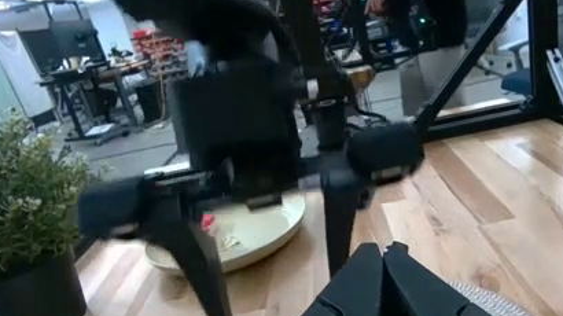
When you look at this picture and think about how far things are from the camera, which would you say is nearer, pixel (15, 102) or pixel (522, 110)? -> Pixel (522, 110).
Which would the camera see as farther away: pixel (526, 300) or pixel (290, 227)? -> Pixel (290, 227).
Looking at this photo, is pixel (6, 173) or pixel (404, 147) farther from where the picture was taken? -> Pixel (6, 173).
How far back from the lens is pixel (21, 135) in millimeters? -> 433 mm.
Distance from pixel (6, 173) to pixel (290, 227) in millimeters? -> 276 mm.
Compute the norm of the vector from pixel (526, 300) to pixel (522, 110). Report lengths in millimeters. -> 522 mm.
